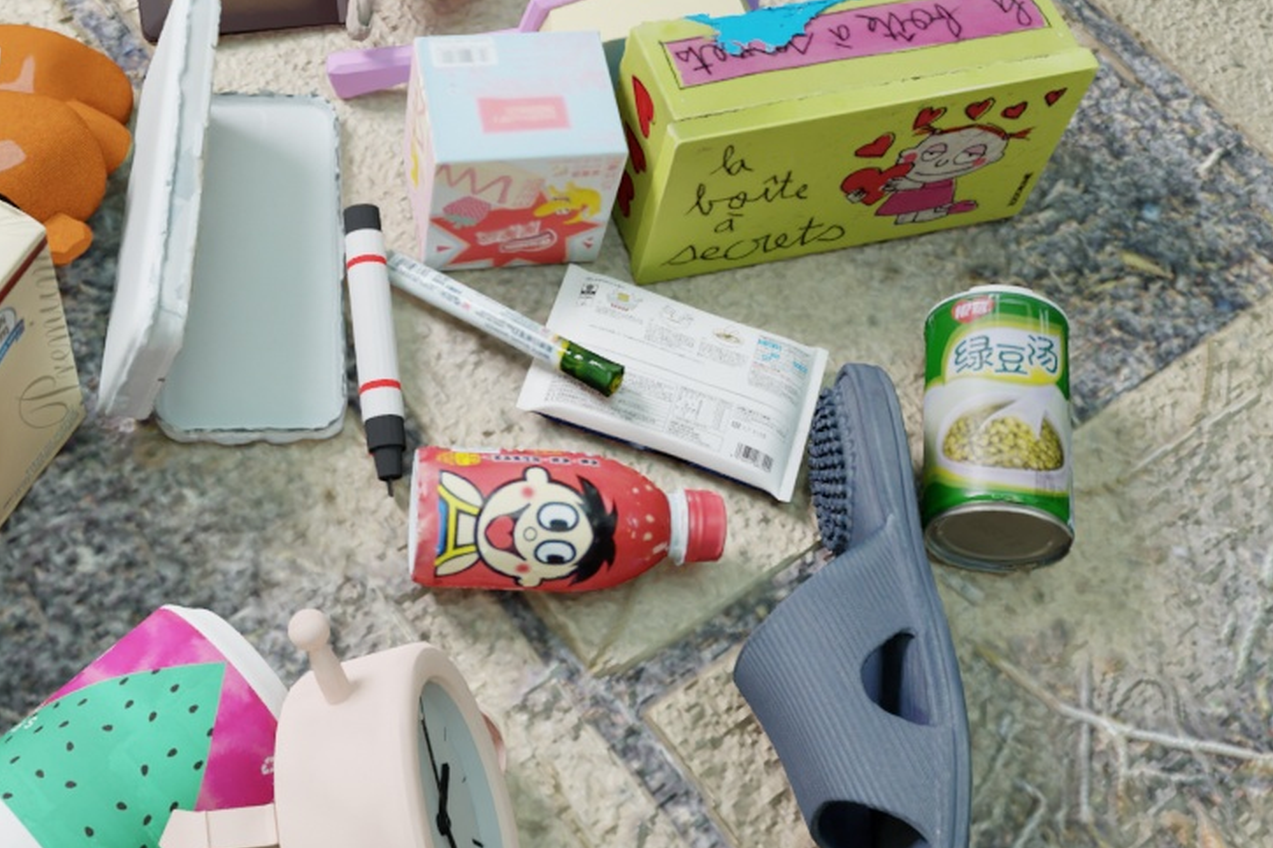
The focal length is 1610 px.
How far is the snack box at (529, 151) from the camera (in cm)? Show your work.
Edge pixels: (514, 30), (514, 267)
Actual size ≈ 11.6 cm
Apparent size = 267 − 30 = 237 px
Depth = focal length × actual size ÷ apparent size = 1610 × 11.6 ÷ 237 = 78.8 cm
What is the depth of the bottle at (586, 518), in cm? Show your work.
Edge pixels: (410, 516), (726, 528)
Actual size ≈ 13.9 cm
Apparent size = √((726 − 410)² + (528 − 516)²) = 316 px
Depth = focal length × actual size ÷ apparent size = 1610 × 13.9 ÷ 316 = 70.8 cm
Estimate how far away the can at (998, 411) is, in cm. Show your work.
Edge pixels: (994, 284), (999, 572)
Actual size ≈ 13.5 cm
Apparent size = √((999 − 994)² + (572 − 284)²) = 288 px
Depth = focal length × actual size ÷ apparent size = 1610 × 13.5 ÷ 288 = 75.5 cm
